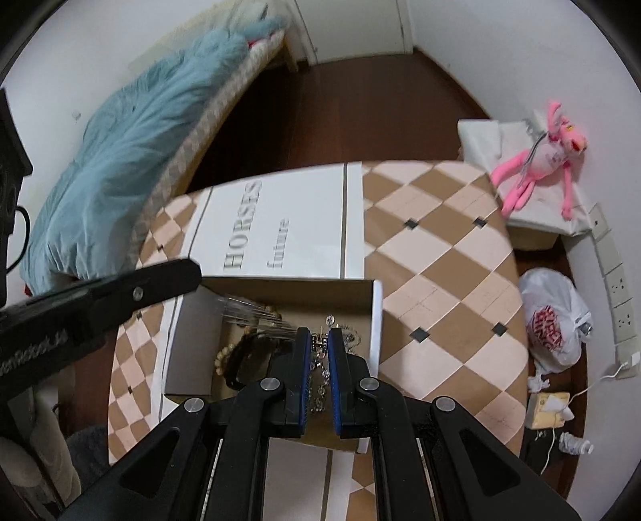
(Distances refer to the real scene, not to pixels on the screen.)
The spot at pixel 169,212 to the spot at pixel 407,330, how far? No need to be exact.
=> 43cm.
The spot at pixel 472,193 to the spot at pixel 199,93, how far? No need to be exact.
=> 78cm.
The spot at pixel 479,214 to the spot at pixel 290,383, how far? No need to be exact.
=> 27cm.
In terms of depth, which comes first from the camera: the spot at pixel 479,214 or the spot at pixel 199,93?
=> The spot at pixel 479,214.
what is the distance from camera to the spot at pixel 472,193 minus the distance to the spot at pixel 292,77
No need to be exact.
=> -129cm.
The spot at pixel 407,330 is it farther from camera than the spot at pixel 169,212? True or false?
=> False.
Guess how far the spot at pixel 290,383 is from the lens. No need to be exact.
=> 8cm.
